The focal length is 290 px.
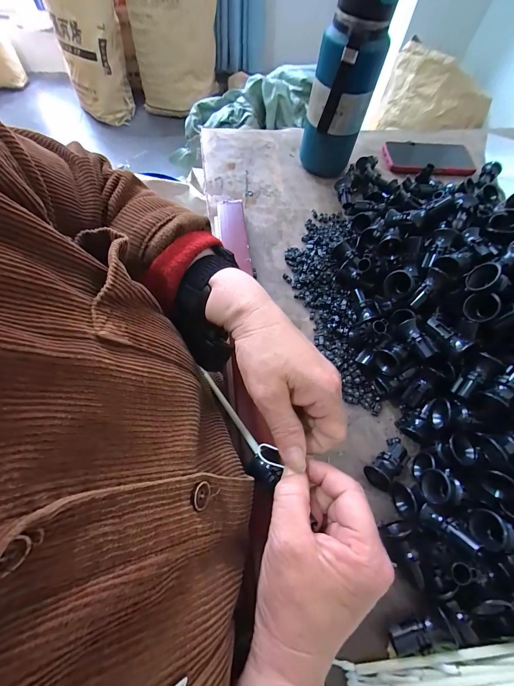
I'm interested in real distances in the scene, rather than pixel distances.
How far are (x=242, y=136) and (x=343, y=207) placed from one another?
241mm

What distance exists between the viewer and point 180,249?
230 mm

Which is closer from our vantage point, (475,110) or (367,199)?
(367,199)

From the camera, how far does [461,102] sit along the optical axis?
857 mm

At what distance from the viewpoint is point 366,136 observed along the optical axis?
588 millimetres

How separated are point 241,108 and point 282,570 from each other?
146.9 cm

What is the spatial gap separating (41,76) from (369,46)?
2367mm

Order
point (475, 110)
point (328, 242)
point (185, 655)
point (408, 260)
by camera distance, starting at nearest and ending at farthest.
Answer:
point (185, 655) < point (408, 260) < point (328, 242) < point (475, 110)

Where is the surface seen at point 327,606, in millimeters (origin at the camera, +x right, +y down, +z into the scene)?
(38, 141, 157)

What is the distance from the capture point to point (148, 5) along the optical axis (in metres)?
1.344

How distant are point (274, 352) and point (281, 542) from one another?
0.114 meters

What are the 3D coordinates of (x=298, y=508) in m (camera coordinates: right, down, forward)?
(0.026, 0.103, 0.183)

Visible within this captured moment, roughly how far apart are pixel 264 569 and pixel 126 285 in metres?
0.194

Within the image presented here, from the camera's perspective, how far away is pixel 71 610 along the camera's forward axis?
11.0 centimetres

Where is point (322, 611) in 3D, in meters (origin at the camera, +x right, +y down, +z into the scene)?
(0.035, 0.143, 0.157)

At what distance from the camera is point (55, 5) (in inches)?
49.84

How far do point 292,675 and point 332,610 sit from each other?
38mm

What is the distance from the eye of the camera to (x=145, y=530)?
0.448ft

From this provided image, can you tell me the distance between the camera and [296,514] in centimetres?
18.0

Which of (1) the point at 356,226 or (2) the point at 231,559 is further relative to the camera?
(1) the point at 356,226

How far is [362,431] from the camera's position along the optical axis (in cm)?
32.3

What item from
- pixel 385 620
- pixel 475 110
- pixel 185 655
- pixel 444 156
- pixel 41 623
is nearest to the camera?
pixel 41 623

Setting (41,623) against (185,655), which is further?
(185,655)
